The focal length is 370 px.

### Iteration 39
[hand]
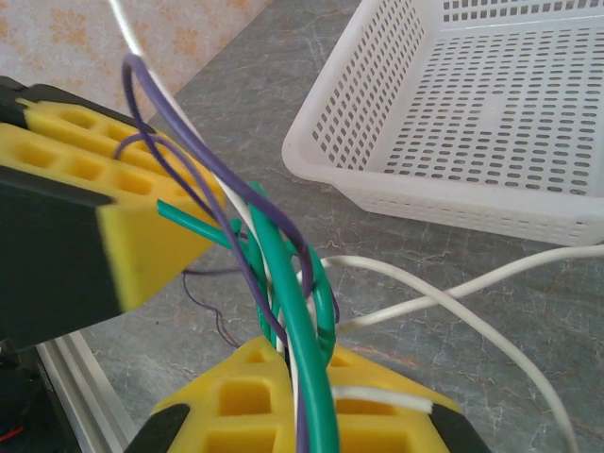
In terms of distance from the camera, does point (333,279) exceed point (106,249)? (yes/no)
yes
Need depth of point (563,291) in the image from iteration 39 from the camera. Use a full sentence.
Point (563,291) in the image from iteration 39 lies at roughly 10.4 inches from the camera.
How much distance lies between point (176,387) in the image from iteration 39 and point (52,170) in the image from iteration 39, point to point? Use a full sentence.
Measured in 3D, the distance from point (176,387) in the image from iteration 39 to point (52,170) in the image from iteration 39 is 11.8 inches.

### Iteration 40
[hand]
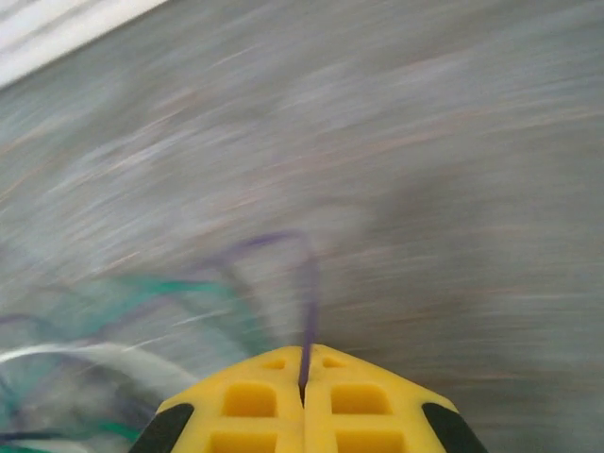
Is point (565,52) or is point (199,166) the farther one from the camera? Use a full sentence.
Looking at point (565,52) and point (199,166), the one further back is point (199,166).

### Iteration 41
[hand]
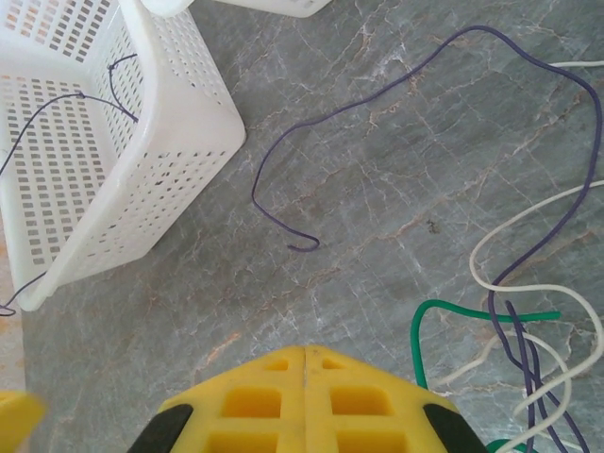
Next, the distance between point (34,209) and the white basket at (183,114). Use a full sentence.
The estimated distance from the white basket at (183,114) to point (34,209) is 9.6 inches.
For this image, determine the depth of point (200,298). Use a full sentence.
The distance between the lens and point (200,298) is 12.9 inches.
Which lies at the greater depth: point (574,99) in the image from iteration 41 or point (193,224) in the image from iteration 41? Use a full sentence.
Of point (574,99) in the image from iteration 41 and point (193,224) in the image from iteration 41, the more remote from the camera is point (193,224) in the image from iteration 41.

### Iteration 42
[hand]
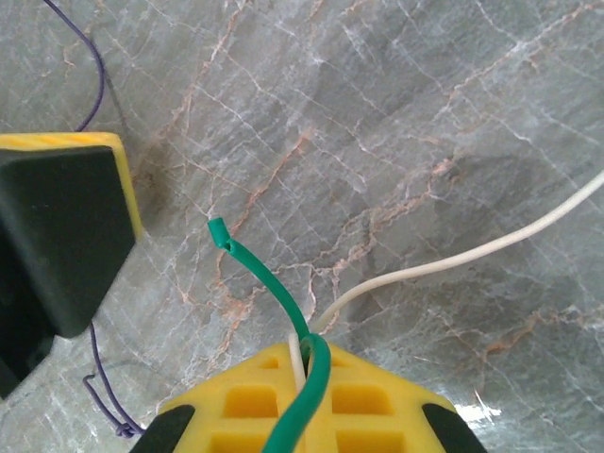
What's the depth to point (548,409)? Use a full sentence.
The distance from the camera to point (548,409) is 3.8 inches.
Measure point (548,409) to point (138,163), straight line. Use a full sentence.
The vector from point (548,409) to point (138,163) has a length of 6.4 inches.
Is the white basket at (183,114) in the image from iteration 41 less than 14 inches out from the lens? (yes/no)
yes
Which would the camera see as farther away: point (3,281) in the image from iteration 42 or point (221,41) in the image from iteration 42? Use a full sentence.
Comparing point (221,41) in the image from iteration 42 and point (3,281) in the image from iteration 42, the more distant object is point (221,41) in the image from iteration 42.
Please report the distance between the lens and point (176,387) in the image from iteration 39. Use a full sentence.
Looking through the camera, point (176,387) in the image from iteration 39 is about 13.2 inches away.
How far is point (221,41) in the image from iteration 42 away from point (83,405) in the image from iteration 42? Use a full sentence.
As the crow flies, point (221,41) in the image from iteration 42 to point (83,405) in the image from iteration 42 is 7.0 inches.
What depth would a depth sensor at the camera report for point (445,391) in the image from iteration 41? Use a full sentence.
Measured from the camera, point (445,391) in the image from iteration 41 is 7.7 inches away.
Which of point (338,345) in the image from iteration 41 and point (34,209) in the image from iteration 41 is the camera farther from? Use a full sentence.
Comparing how far point (338,345) in the image from iteration 41 and point (34,209) in the image from iteration 41 are from the camera, the farther is point (34,209) in the image from iteration 41.
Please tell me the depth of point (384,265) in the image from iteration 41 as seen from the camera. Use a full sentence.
Point (384,265) in the image from iteration 41 appears at a camera distance of 8.6 inches.
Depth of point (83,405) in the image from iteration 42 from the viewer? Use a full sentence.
The depth of point (83,405) in the image from iteration 42 is 7.0 inches.
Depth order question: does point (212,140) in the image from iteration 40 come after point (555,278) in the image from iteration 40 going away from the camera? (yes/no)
yes
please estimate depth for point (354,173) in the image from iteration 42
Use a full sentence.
Point (354,173) in the image from iteration 42 lies at roughly 4.5 inches from the camera.
